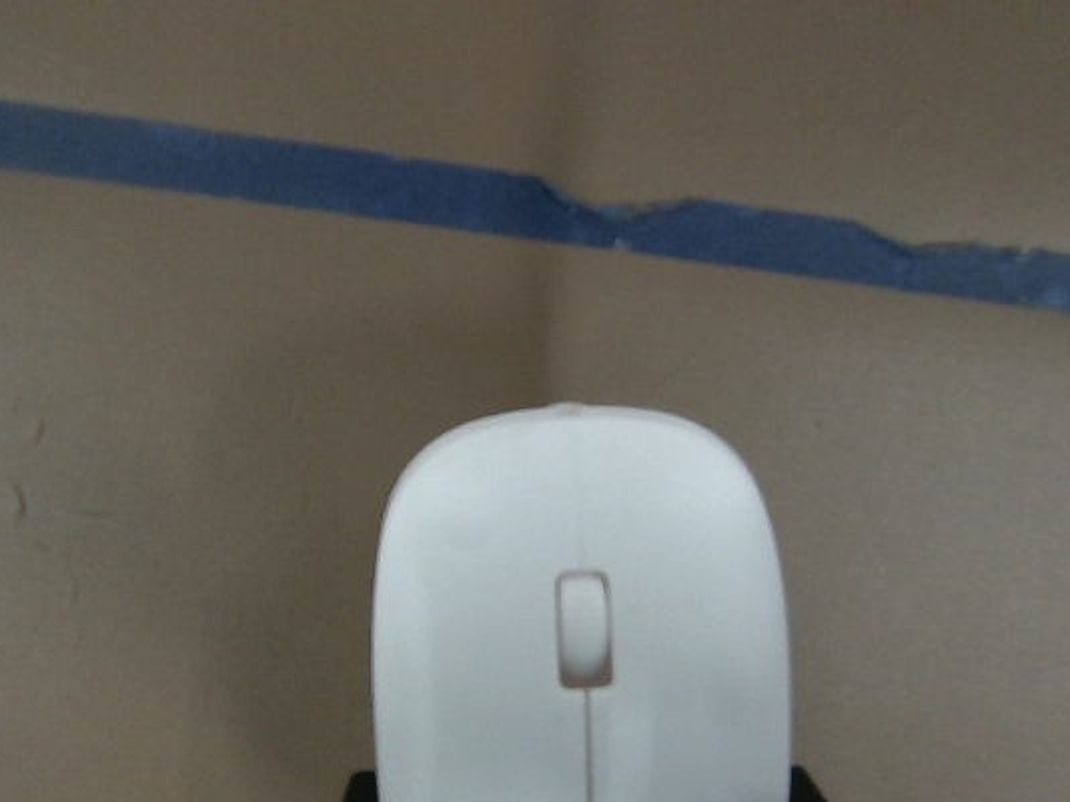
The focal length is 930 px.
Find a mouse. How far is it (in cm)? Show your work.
Location: (580, 620)
Edges: (373, 682), (788, 682)
Size in pixels = 788 - 373 = 415 px
Real size ≈ 5.8 cm
Distance from the camera = focal length · real size / size in pixels = 930 · 5.8 / 415 = 13.0 cm
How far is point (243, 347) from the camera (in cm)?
15.6
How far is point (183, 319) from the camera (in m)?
0.15
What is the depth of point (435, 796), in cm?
13.1
